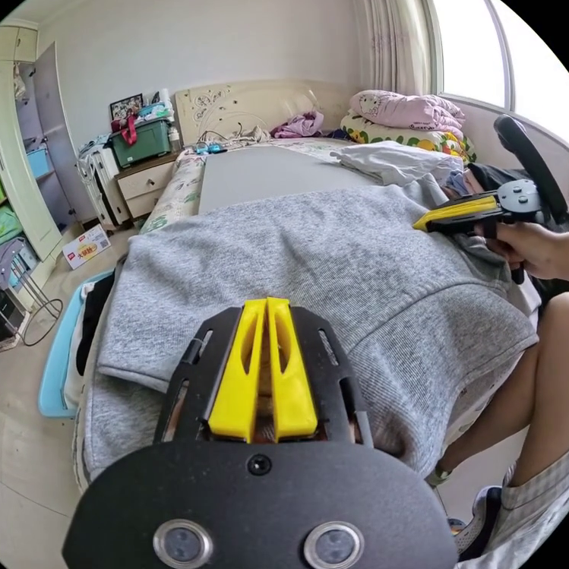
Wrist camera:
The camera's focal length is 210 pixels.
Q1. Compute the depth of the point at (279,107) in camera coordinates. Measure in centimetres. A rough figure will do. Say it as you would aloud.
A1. two hundred nine centimetres

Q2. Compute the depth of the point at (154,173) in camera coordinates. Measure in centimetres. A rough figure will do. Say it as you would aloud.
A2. one hundred sixty-three centimetres

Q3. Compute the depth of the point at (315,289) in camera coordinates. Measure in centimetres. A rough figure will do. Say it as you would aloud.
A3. twenty-four centimetres

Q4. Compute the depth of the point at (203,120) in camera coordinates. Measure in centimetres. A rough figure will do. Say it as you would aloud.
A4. one hundred ninety-two centimetres

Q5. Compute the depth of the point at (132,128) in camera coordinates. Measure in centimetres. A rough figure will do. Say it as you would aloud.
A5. one hundred forty-five centimetres

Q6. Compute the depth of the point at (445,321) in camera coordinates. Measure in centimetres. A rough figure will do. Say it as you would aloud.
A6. nineteen centimetres

